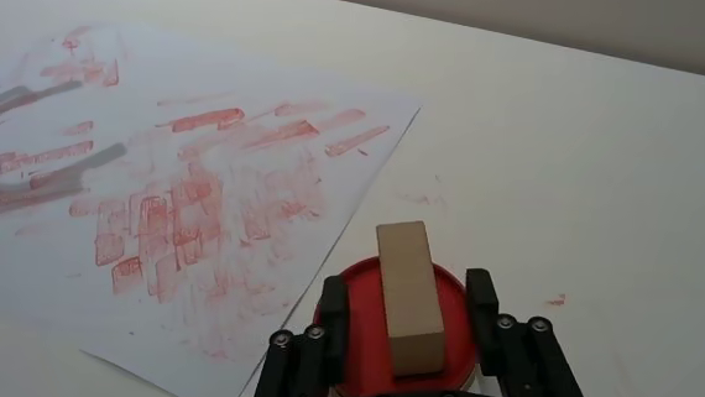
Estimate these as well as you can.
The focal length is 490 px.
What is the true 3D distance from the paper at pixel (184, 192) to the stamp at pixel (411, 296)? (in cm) That's roughly 15cm.
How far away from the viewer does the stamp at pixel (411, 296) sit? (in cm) 15cm.
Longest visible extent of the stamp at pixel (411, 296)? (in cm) Roughly 5cm.
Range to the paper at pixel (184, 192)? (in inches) The depth is 10in.
